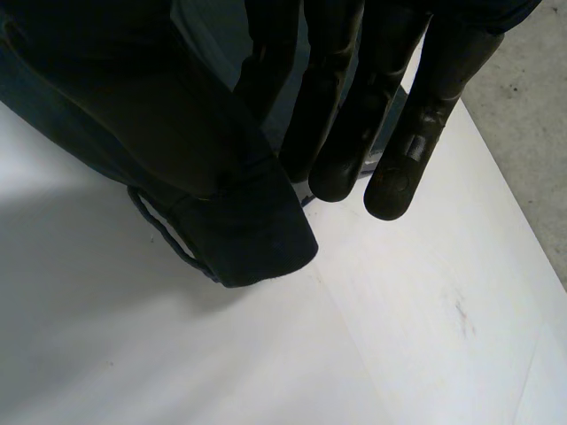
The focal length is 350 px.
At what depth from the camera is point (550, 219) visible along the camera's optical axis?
59.8cm

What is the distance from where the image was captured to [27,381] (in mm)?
131

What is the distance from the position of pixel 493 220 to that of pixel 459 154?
0.109m

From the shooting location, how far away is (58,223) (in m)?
0.155

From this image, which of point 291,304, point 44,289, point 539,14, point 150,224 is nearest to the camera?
point 44,289

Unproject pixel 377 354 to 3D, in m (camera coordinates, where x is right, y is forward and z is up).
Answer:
(0.070, 0.251, -0.105)

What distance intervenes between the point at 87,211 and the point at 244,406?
0.411 feet

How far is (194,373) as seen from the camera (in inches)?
6.64

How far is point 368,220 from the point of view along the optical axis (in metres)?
0.304

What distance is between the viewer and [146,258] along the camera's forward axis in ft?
0.572

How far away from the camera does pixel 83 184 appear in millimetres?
168

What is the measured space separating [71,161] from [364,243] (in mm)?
215

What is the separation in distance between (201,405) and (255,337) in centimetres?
4.4

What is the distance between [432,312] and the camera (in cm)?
31.5

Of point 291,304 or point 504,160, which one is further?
point 504,160

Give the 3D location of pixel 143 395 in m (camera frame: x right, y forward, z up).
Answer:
(-0.060, 0.152, -0.082)

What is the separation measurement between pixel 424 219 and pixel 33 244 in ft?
1.117

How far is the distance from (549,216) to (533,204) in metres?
0.031

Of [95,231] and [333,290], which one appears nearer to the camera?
[95,231]

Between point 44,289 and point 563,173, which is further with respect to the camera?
point 563,173

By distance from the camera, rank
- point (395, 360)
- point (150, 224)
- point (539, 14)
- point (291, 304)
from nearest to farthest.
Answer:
1. point (150, 224)
2. point (291, 304)
3. point (395, 360)
4. point (539, 14)

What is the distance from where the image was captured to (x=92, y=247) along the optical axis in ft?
0.528

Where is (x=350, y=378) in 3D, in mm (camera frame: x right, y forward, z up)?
(46, 228, -111)
